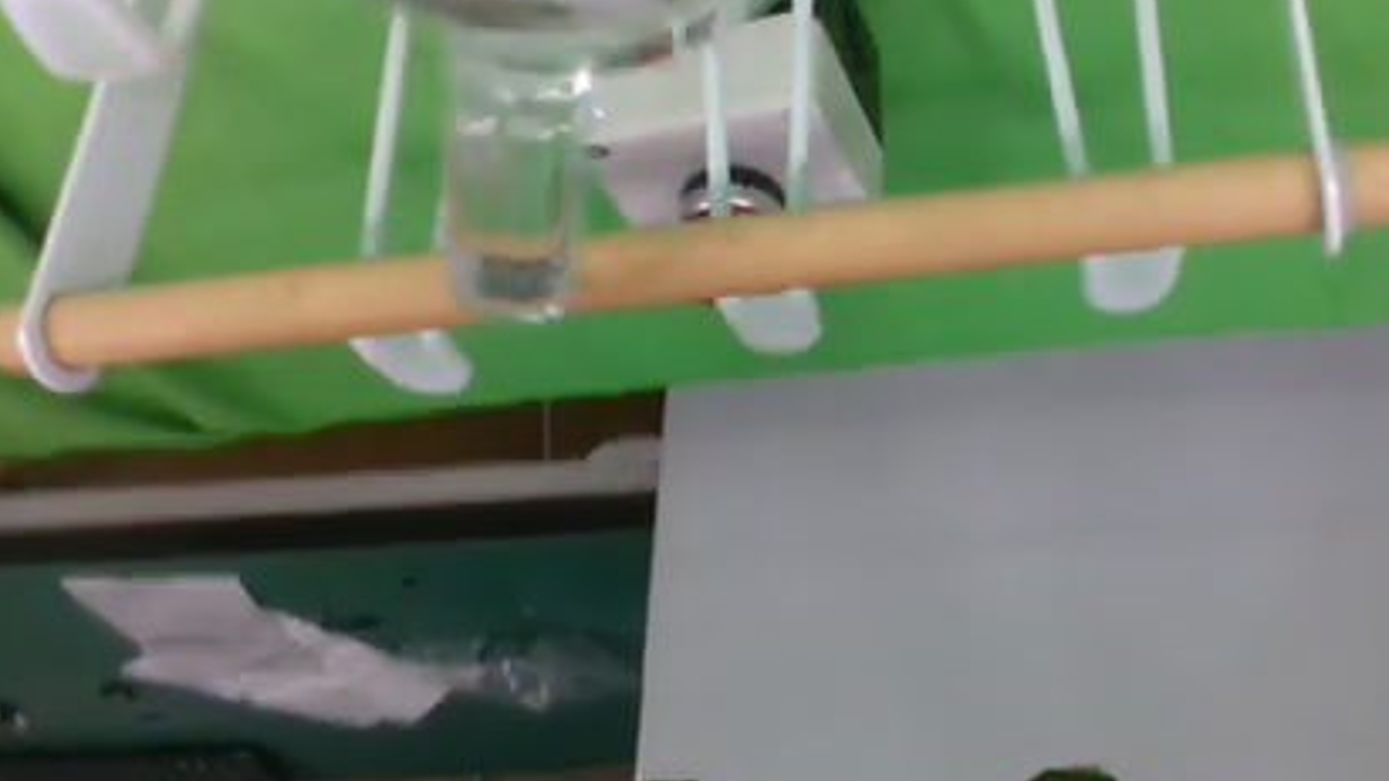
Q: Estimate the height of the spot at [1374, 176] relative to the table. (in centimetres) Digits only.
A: 18.1
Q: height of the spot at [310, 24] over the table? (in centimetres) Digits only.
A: 0.0
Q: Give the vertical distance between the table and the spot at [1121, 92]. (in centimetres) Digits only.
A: 0.0
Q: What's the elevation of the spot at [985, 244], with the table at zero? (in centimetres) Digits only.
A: 18.1
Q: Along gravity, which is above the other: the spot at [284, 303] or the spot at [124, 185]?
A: spot at [284, 303]
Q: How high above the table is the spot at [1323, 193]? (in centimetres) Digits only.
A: 18.3
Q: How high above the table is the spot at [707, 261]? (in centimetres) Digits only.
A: 17.8
